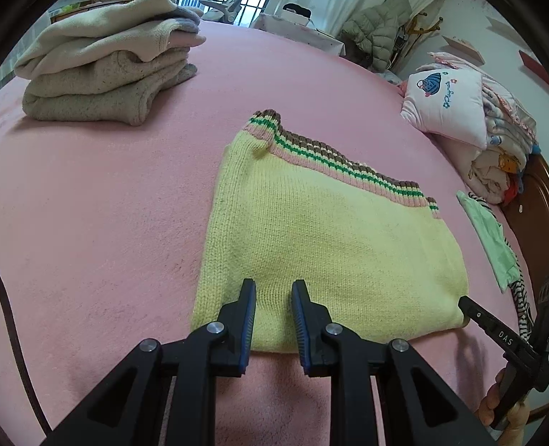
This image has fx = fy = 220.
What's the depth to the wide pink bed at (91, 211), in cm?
Approximately 11.8 cm.

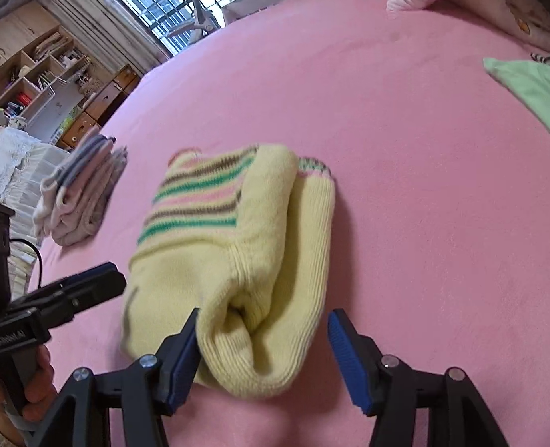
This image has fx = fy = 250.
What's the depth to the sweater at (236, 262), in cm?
Approximately 12.3 cm.

